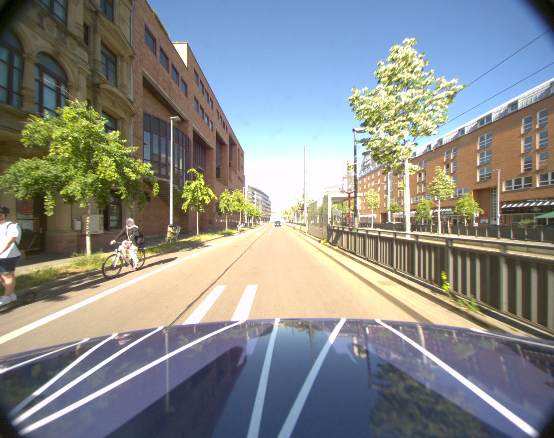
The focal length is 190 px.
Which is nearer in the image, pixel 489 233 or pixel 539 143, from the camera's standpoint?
pixel 489 233

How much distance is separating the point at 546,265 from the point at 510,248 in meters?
2.92

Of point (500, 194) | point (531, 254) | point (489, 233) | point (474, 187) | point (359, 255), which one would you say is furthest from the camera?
point (474, 187)

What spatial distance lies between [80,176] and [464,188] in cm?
5118

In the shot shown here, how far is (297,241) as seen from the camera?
14902 millimetres

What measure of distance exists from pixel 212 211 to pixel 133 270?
2455 centimetres

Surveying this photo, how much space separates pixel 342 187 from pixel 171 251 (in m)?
9.82

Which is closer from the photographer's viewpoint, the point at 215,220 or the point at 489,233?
the point at 489,233

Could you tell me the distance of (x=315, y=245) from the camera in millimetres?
11474

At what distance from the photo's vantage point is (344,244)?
7.87m

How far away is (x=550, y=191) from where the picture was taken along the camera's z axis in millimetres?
24526

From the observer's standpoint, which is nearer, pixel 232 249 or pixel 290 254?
pixel 290 254

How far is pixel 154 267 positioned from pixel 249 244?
7.02m

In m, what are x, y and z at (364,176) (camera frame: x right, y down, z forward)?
(34.90, -17.86, 78.85)

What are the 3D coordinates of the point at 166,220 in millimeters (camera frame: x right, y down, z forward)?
(-11076, -59, 19325)

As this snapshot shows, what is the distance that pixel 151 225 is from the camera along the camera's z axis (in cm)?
1696

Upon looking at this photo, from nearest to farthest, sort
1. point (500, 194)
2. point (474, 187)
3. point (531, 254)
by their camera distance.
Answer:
point (531, 254) → point (500, 194) → point (474, 187)

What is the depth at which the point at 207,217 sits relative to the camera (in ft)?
91.3

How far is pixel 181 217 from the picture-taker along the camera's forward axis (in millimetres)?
21924

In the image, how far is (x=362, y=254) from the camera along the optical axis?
6.15m

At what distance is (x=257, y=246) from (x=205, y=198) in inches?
272

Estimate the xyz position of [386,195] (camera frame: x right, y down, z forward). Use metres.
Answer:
(28.94, -6.92, 52.13)

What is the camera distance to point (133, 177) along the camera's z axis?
7978 mm
